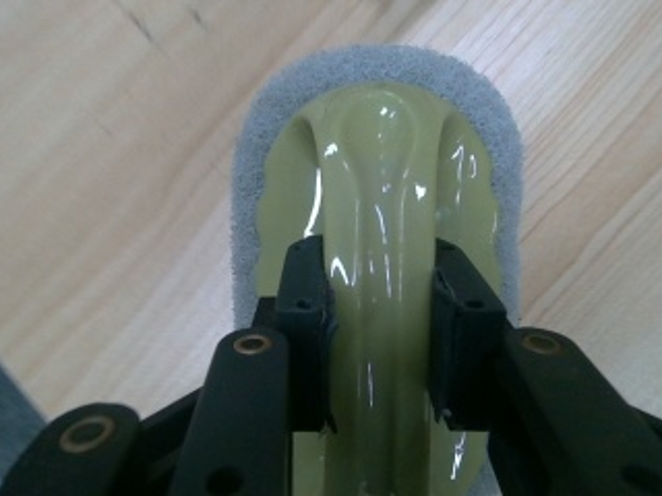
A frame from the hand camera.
> Tell me the distance from the camera to the spot at pixel (108, 381). Use millimetres. Reply in plain English.
The range from the camera to the spot at pixel (108, 381) is 188 mm.
> Straight-line distance, the spot at pixel (108, 381) to the spot at pixel (253, 36), in millimetres? Reply in plain English.
A string stretched from the spot at pixel (108, 381) to the spot at pixel (253, 36) would measure 160 mm.
> Determine whether the spot at pixel (181, 137) is located at a distance greater than 80 mm from the camera.
Yes.
